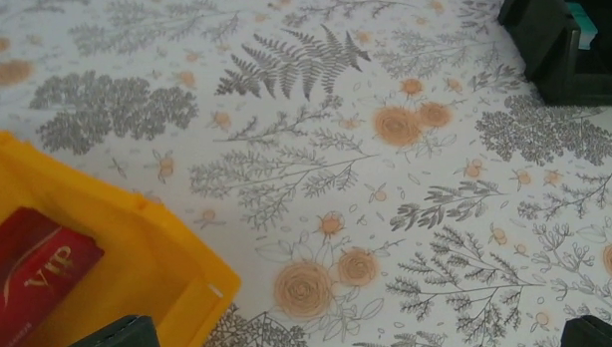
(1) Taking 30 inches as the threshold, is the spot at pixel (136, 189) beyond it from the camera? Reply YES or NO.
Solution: NO
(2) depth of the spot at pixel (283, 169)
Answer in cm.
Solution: roughly 35.0 centimeters
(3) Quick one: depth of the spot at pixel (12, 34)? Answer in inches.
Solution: roughly 16.4 inches
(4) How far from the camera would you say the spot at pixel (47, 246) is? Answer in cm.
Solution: roughly 28.1 centimeters
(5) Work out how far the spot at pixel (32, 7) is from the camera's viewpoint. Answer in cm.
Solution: roughly 43.9 centimeters
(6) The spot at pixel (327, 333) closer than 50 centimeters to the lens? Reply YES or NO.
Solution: YES
